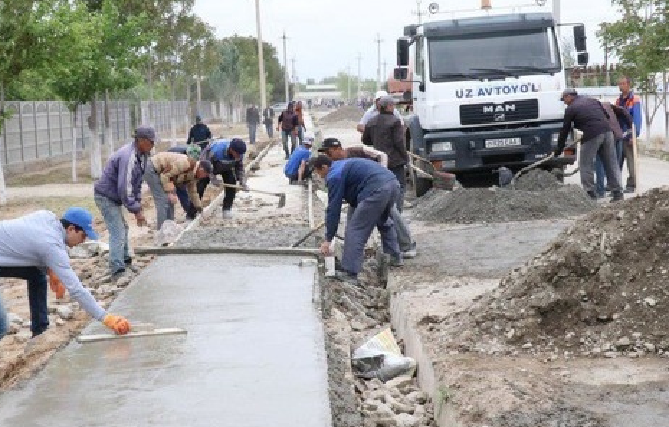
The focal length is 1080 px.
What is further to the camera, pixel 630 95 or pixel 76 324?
pixel 630 95

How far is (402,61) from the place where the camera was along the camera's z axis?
618 inches

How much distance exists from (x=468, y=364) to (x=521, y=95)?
8867mm

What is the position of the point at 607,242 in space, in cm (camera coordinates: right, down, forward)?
(200, 21, 793)

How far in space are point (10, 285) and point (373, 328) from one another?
513 cm

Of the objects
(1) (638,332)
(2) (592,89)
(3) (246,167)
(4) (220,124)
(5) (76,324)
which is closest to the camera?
(1) (638,332)

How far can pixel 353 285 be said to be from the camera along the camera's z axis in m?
10.4

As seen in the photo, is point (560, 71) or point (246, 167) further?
point (246, 167)

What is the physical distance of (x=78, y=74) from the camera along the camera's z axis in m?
24.4

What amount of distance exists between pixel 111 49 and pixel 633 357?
65.4 feet

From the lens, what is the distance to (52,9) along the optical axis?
67.7 ft

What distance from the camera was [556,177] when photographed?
16.0 metres

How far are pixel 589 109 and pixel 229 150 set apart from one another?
4.85 meters

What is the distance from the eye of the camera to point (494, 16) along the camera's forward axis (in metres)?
15.6

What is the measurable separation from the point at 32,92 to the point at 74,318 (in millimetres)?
28940

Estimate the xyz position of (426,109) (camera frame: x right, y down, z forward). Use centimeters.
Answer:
(132, -148, 1554)

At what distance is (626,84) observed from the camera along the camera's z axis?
659 inches

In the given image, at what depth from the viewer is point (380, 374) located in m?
7.79

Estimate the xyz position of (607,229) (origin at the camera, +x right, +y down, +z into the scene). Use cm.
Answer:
(203, 12, 804)

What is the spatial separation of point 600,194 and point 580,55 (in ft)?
7.25

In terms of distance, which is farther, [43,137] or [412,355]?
[43,137]

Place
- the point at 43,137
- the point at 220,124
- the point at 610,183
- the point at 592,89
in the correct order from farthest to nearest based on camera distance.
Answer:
the point at 220,124
the point at 592,89
the point at 43,137
the point at 610,183

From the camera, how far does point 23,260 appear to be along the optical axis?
23.7 ft
